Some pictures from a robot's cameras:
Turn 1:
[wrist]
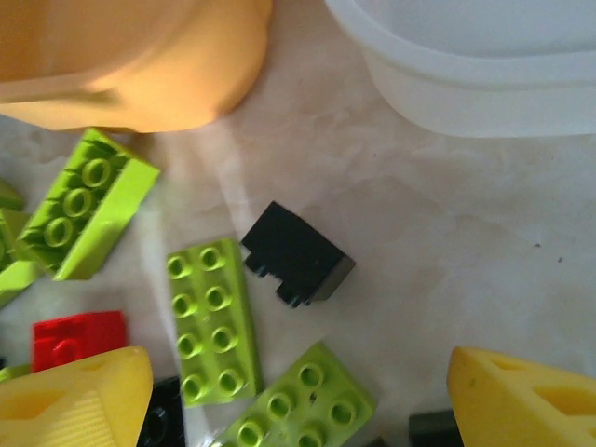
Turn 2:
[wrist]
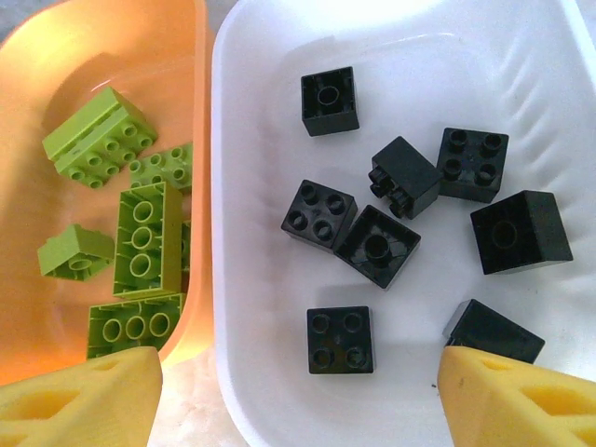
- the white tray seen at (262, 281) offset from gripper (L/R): left by 1.9 centimetres
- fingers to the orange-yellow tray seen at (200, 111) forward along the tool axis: 12.2 centimetres
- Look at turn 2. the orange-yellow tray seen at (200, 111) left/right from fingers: left by 4.9 centimetres
